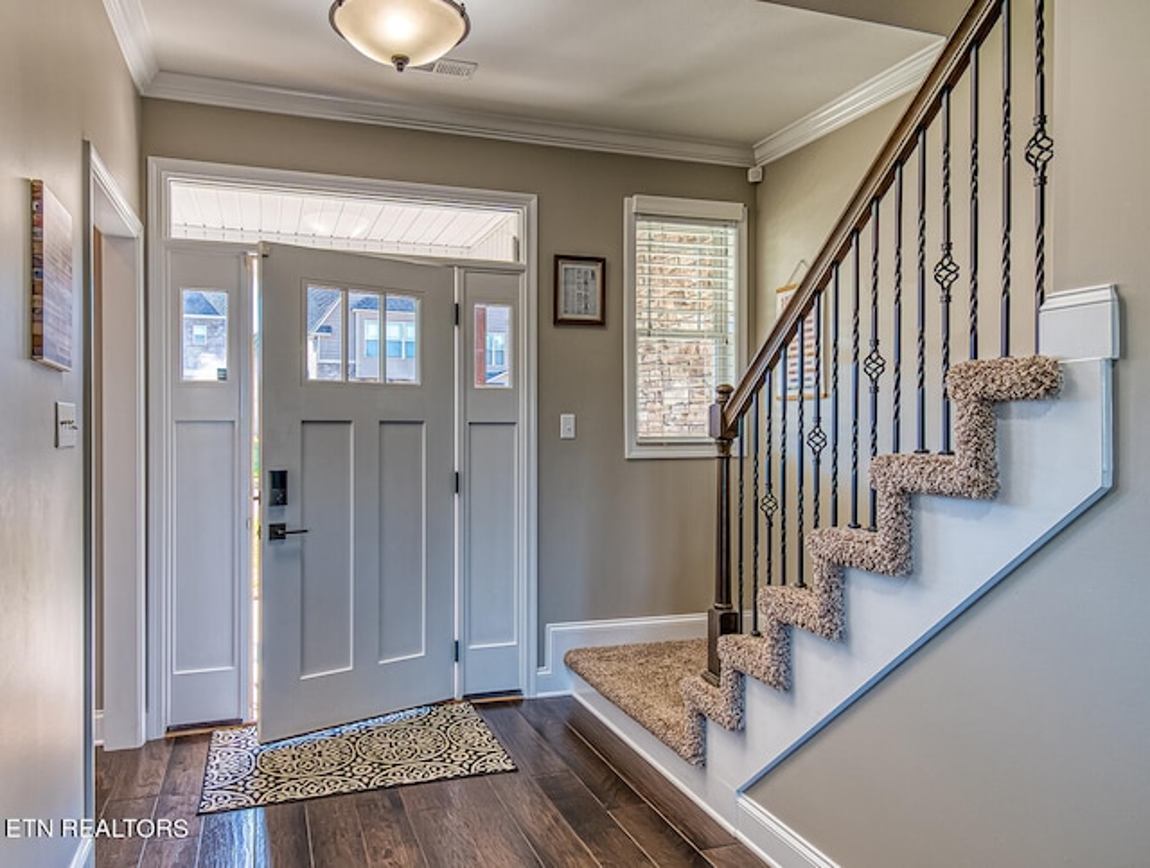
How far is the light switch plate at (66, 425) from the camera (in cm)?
207.6
